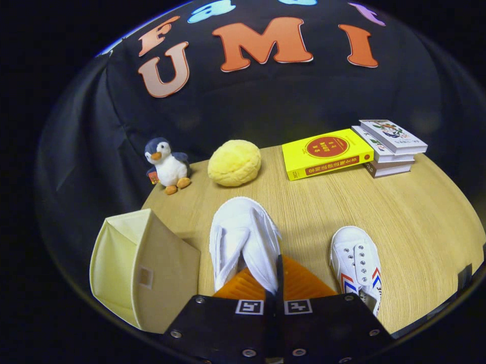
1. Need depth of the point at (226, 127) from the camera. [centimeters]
69.5 cm
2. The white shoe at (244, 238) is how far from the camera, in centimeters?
12.9 cm
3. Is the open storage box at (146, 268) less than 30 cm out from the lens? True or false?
True
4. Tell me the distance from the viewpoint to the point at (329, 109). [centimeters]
53.9 cm
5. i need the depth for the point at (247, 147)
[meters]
0.466 m
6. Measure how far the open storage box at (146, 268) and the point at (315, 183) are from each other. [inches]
16.8 in
